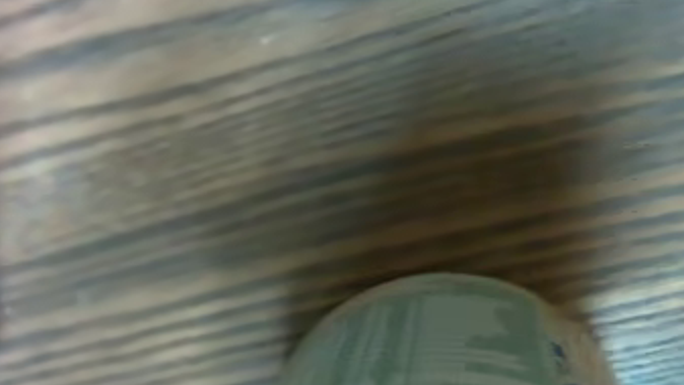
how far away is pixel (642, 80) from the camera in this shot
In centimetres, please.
Maybe 10.8 centimetres.

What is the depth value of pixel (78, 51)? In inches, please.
Roughly 4.9 inches from the viewpoint.

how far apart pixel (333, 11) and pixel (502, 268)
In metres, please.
The distance is about 0.055 metres.

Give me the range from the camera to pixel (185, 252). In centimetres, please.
13.1 centimetres.

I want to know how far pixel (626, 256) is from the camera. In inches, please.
Roughly 4.5 inches from the viewpoint.

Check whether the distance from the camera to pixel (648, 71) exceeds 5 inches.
No

